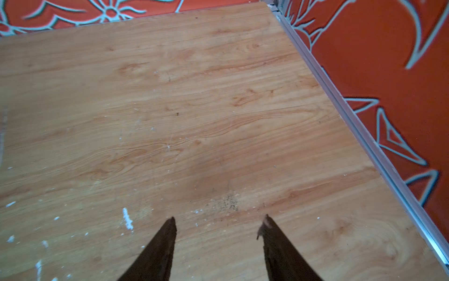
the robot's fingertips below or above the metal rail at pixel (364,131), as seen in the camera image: below
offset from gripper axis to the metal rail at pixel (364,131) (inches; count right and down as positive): [12, 2]
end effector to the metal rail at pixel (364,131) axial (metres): 0.23
